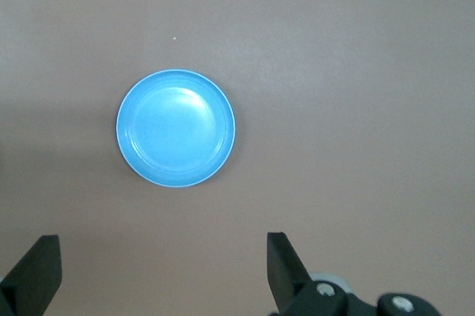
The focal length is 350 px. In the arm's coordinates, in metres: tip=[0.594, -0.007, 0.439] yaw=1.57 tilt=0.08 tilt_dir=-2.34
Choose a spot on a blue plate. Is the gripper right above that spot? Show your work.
Blue plate: at (176, 121)
Going straight down, the gripper lands at: (192, 131)
Offset right in the picture ~ -0.028 m
Offset up in the picture ~ 0.016 m
Picture right, in the arm's axes = (cos(yaw), sin(yaw)) = (cos(1.57), sin(1.57)) = (0.001, 1.000)
Picture up, in the arm's axes = (-sin(yaw), cos(yaw)) = (-1.000, 0.001)
Move = offset right * picture right + offset up * picture up = -0.028 * (0.001, 1.000) + 0.016 * (-1.000, 0.001) = (-0.016, -0.028) m
New position = tip + move = (0.594, -0.007) + (-0.016, -0.028) = (0.578, -0.035) m
Distance to move = sqrt((-0.016)**2 + (-0.028)**2) = 0.032 m
Lined up (within 0.02 m)? 0.032 >= 0.02, so no
